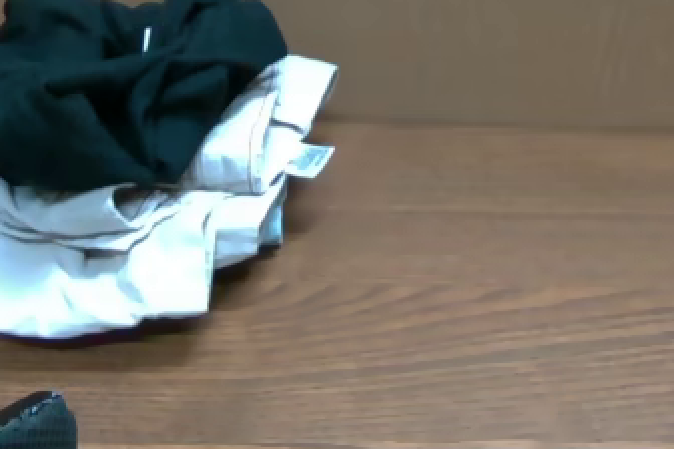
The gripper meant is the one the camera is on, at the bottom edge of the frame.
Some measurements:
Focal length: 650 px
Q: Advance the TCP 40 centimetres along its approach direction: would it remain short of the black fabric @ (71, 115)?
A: No.
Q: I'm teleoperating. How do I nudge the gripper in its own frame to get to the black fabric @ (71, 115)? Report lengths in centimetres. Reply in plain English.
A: In the end effector's own frame, reaching the black fabric @ (71, 115) takes a move of 15.1 centimetres left, 2.6 centimetres down and 22.0 centimetres forward.
